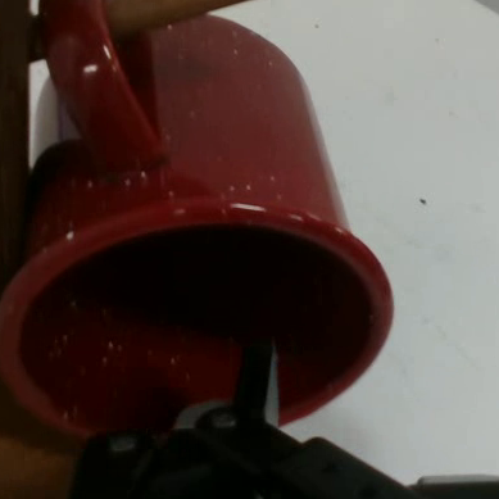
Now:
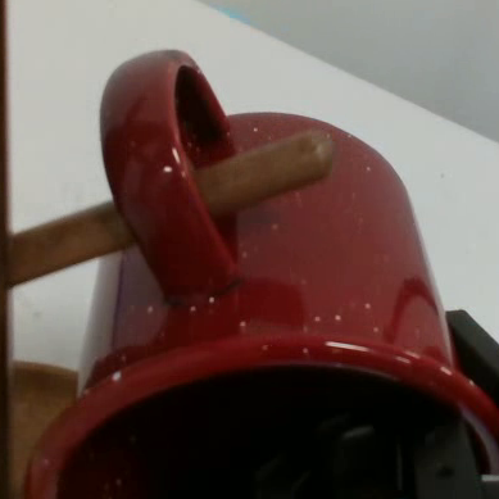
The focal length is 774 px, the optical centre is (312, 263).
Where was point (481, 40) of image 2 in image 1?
out of view
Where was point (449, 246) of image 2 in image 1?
[435, 108]
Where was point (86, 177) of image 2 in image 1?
hidden
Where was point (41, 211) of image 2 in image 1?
hidden
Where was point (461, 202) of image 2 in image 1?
[452, 66]
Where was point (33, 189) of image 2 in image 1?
hidden
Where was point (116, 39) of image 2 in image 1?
out of view
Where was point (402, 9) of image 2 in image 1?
out of view
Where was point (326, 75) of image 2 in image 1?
out of view
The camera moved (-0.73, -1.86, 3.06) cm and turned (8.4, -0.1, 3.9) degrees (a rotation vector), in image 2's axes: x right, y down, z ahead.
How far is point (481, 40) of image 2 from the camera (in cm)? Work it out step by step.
Match in image 1: out of view, so can't triangulate
Depth by eye: about 85.9 cm
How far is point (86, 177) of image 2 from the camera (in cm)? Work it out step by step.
Match in image 1: hidden, so can't triangulate
Depth by eye: about 38.4 cm
